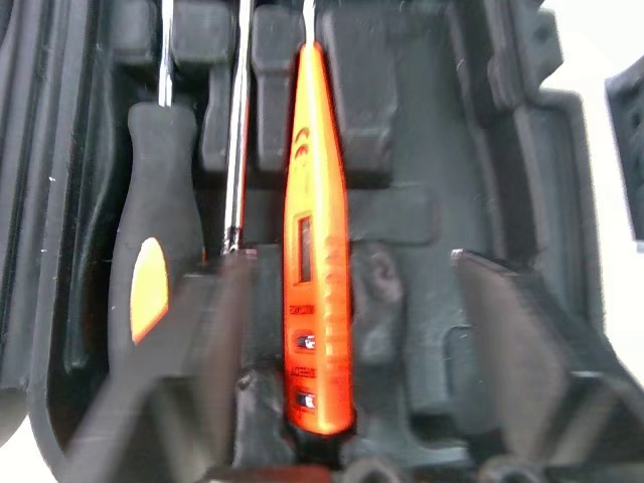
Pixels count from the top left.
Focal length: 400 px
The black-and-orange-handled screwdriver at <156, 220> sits 99 mm from the camera.
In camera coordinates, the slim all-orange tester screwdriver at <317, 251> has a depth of 100 mm.
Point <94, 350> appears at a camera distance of 96 mm.
